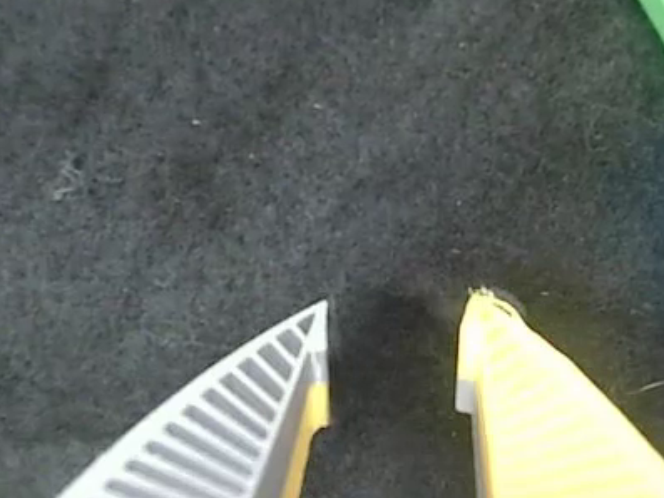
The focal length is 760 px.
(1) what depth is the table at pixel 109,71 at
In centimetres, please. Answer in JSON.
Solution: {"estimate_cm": 12.9}
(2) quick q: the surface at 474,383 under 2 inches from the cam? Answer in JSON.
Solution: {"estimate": false}
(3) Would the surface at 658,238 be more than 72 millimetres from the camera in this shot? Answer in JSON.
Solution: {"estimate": true}
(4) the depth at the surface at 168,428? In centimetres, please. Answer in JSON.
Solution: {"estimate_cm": 9.9}
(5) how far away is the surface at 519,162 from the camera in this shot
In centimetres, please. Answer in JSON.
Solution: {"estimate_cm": 12.4}
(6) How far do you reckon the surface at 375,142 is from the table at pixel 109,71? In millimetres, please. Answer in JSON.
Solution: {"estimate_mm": 46}
